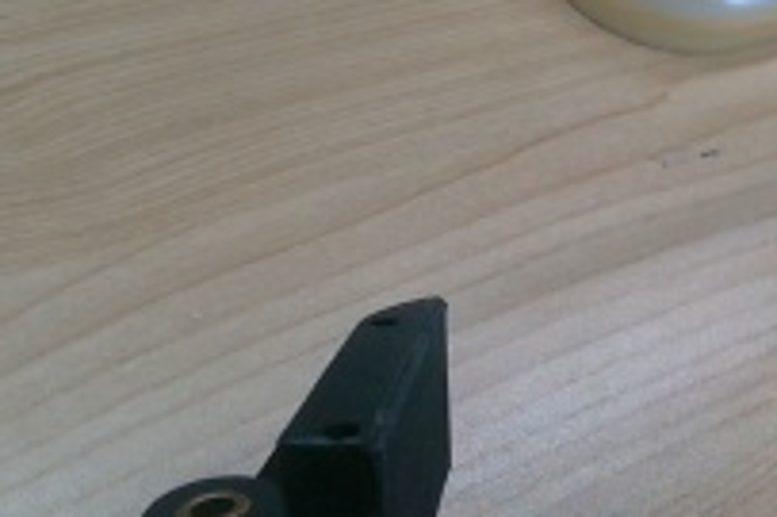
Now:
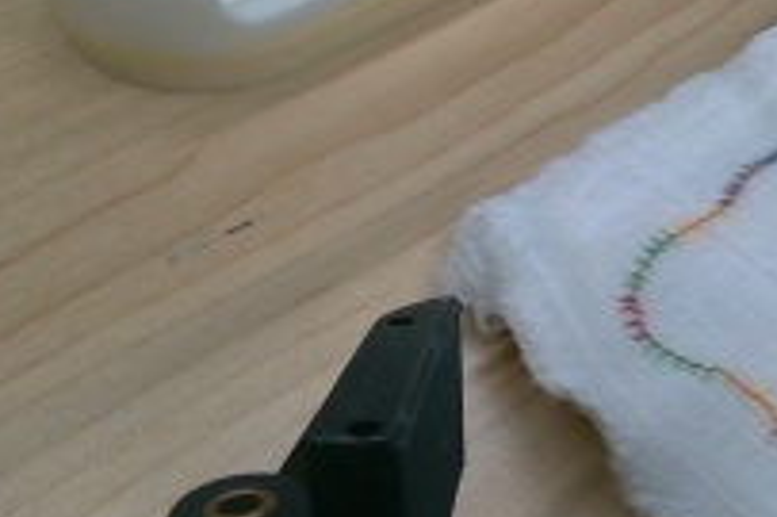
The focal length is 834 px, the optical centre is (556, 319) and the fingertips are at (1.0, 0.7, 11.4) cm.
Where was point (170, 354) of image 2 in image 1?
[673, 230]
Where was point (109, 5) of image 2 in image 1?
out of view
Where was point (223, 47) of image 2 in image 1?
[702, 18]
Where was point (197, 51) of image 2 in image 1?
[682, 16]
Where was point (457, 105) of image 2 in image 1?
out of view
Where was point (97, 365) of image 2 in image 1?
[621, 227]
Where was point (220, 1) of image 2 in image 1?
out of view
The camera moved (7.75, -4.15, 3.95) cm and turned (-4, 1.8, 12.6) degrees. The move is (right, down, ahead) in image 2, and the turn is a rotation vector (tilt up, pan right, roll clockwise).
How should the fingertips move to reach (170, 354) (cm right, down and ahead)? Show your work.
Same point in image 1: (673, 230)
Lens distortion: small
Without the rotation = (673, 230) rotated by (4, -1.8, -12.6) degrees = (619, 151)
Shift in x = 619 − 170 = 449 px
Pixels from centre = 619 − 556 = 63 px
Depth = (focal length × move right − pixels from centre × move ahead) ÷ shift = (834 × 7.75 − 63 × 3.95) ÷ 449 = (6463.5 − 248.85) ÷ 449 = 6214.65 ÷ 449 = 13.8 cm
Right of the camera = (x − centre x) × depth ÷ focal length = (170 − 556) × 13.8 ÷ 834 = -6.4 cm
Down from the camera = (y − centre y) × depth ÷ focal length = (354 − 319) × 13.8 ÷ 834 = 0.6 cm
Offset = (right, down, depth) − fingertips = (-6.4, 0.6, 13.8) − (1.0, 0.7, 11.4) = (-7.4, -0.1, 2.4) cm
If I closed now, would that point be between the fingertips? no
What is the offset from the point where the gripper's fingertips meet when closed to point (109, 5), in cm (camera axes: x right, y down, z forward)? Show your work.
Same point in image 1: out of view, so can't triangulate
Depth by eye ≈ 15.7 cm
Right of the camera = (x − centre x) × depth ÷ focal length = (109 − 556) × 15.7 ÷ 834 = -8.4 cm
Down from the camera = (y − centre y) × depth ÷ focal length = (5 − 319) × 15.7 ÷ 834 = -5.9 cm
Offset = (right, down, depth) − fingertips = (-8.4, -5.9, 15.7) − (1.0, 0.7, 11.4) = (-9.4, -6.6, 4.3) cm
If I closed now, would that point be between the fingertips? no
